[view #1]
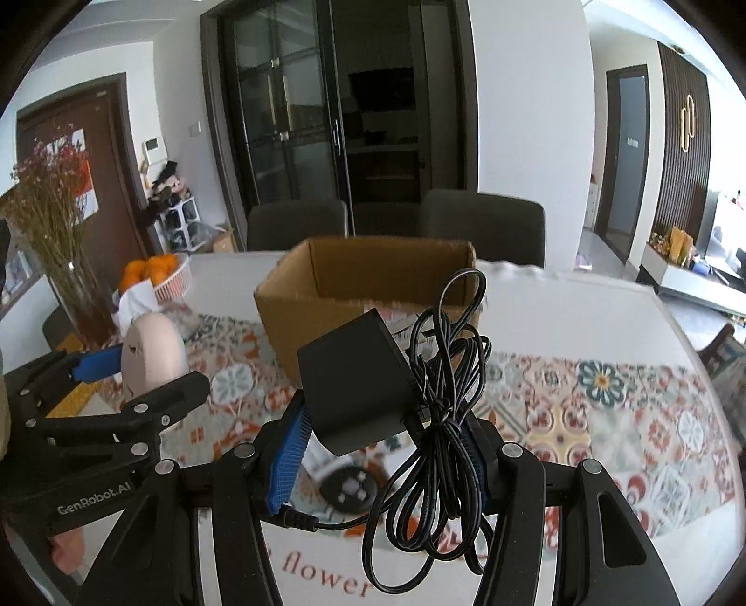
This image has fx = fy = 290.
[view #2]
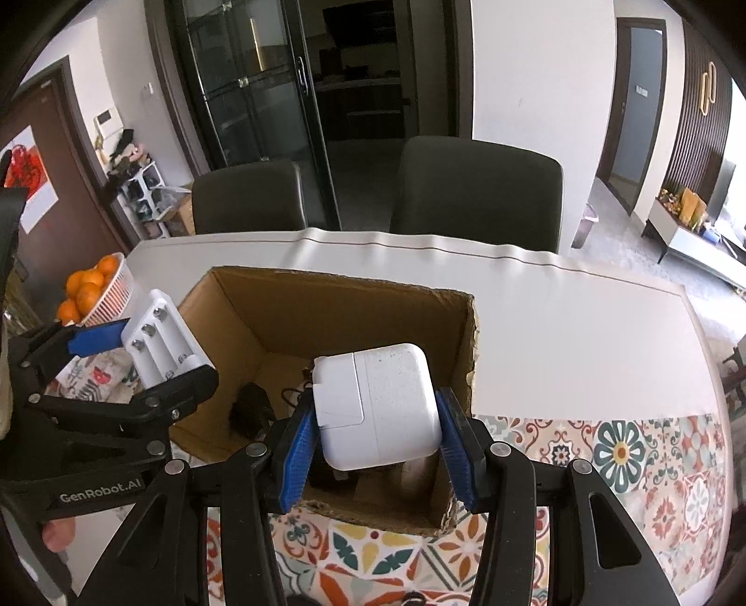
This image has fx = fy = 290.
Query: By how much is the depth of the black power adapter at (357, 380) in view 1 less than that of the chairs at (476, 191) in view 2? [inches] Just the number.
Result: 17.4
